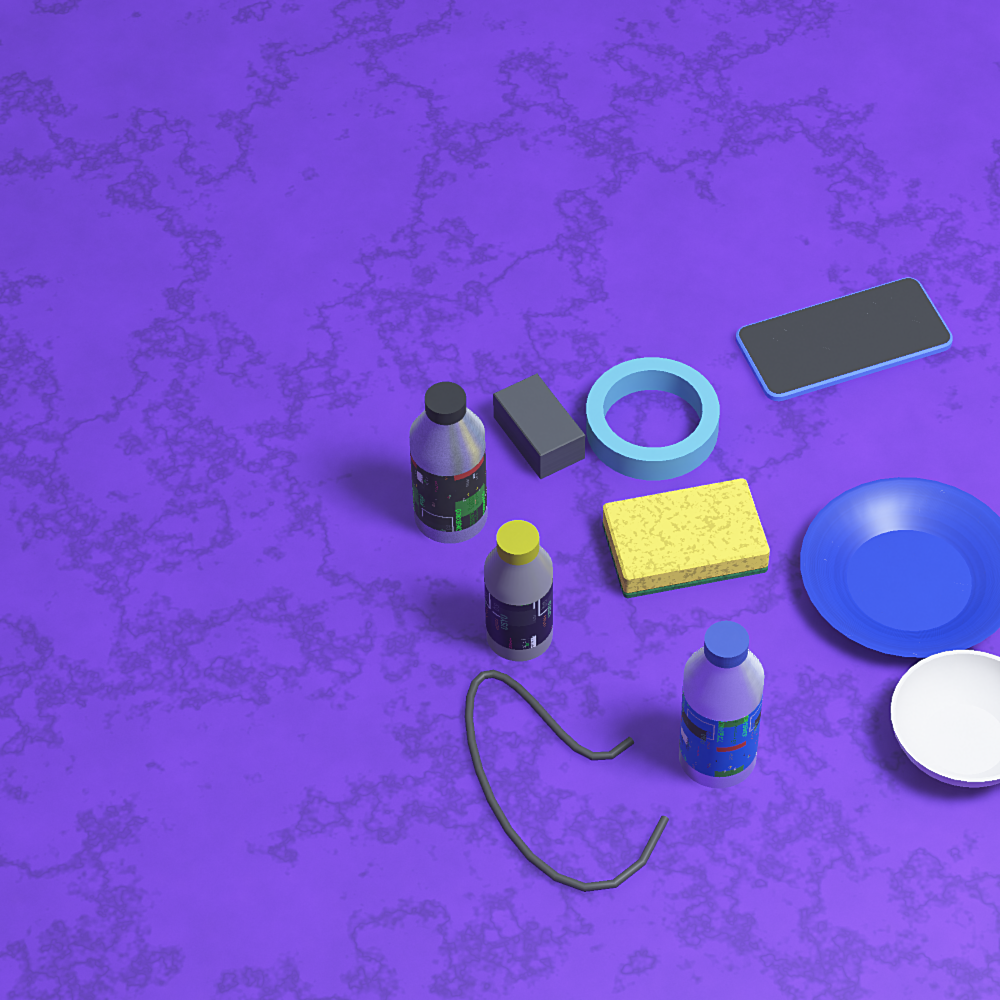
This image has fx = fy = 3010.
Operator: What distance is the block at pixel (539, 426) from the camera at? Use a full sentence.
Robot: In camera coordinates, the block at pixel (539, 426) has a depth of 2.27 metres.
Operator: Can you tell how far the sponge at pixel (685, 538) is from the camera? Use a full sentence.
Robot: The distance between the lens and the sponge at pixel (685, 538) is 2.21 metres.
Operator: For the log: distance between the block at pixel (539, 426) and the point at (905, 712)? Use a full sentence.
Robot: Taking depth into account, the block at pixel (539, 426) and the point at (905, 712) are 0.36 metres apart.
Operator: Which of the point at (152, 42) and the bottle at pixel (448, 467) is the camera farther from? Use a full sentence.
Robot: Seen from the camera, of the point at (152, 42) and the bottle at pixel (448, 467) the further one is the point at (152, 42).
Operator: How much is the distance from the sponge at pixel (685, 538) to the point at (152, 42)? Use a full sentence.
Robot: The 3D distance between the sponge at pixel (685, 538) and the point at (152, 42) comes to 0.70 metres.
